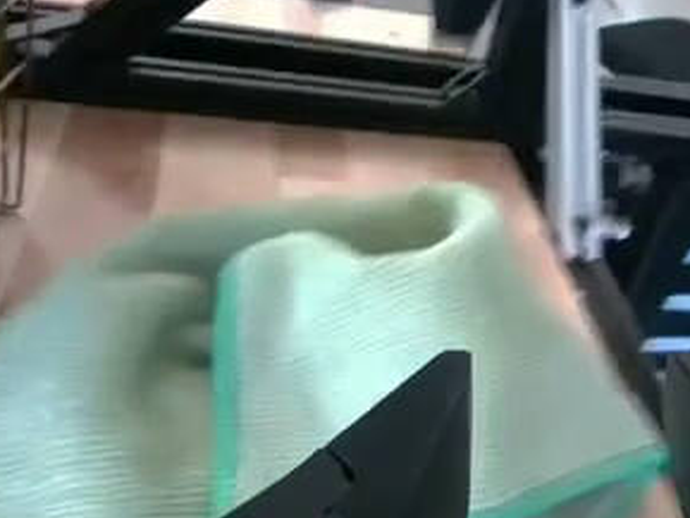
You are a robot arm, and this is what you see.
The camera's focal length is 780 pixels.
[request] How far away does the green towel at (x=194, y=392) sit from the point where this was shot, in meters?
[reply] 0.210 m
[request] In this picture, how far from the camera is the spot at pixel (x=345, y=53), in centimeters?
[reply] 46.1 cm
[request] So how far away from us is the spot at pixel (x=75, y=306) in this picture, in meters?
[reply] 0.218 m
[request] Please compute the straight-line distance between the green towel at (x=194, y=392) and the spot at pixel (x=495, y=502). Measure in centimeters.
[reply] 8.2 cm
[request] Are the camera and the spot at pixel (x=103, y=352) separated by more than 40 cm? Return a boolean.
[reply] false
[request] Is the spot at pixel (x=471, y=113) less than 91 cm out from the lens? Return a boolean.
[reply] true
